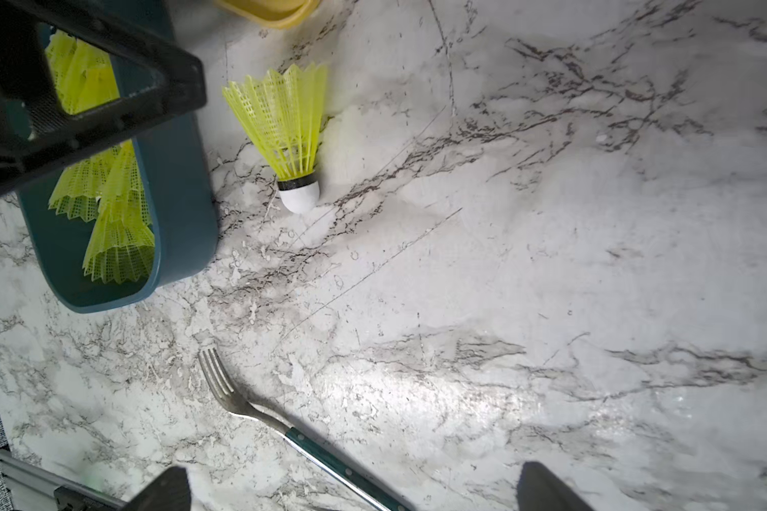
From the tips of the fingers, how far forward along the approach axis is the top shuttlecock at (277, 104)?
Approx. 5.8 inches.
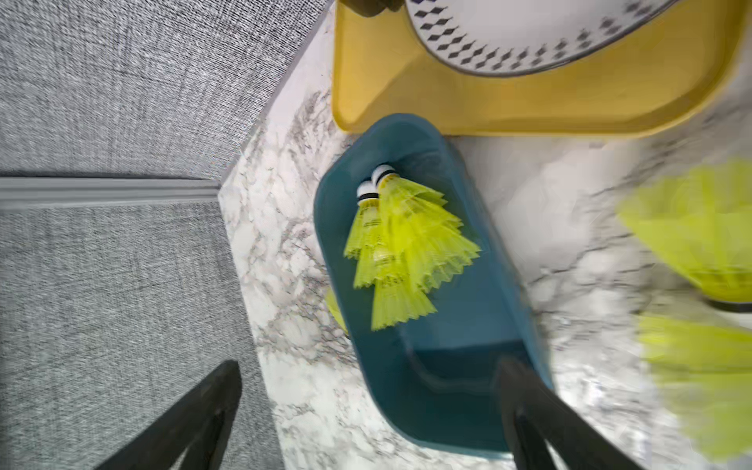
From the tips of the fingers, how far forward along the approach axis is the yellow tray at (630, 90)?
Approx. 4.7 inches.
